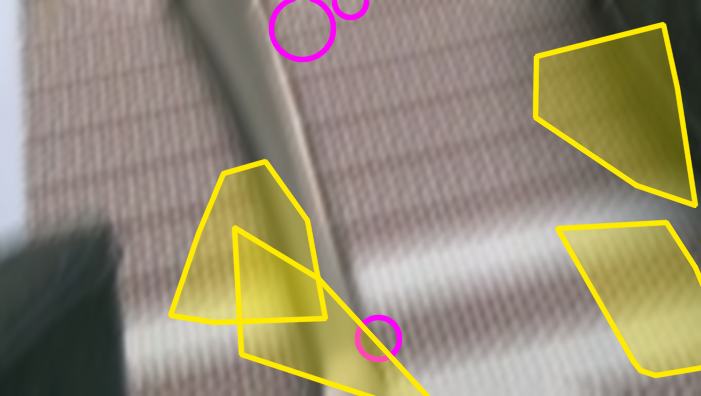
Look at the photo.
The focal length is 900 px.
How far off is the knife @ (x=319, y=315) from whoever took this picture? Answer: Approximately 14.5 centimeters.
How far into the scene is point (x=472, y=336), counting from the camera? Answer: Approximately 14.7 centimeters.
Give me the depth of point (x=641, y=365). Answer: Approximately 14.1 centimeters.
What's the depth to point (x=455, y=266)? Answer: Approximately 15.5 centimeters.
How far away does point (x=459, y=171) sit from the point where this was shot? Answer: Approximately 16.7 centimeters.
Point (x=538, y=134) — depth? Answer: Approximately 17.0 centimeters.
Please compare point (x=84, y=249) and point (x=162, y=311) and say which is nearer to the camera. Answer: Point (x=84, y=249).
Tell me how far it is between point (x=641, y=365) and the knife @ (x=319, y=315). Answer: Approximately 5.2 centimeters.
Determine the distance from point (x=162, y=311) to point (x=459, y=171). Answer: Approximately 5.9 centimeters.
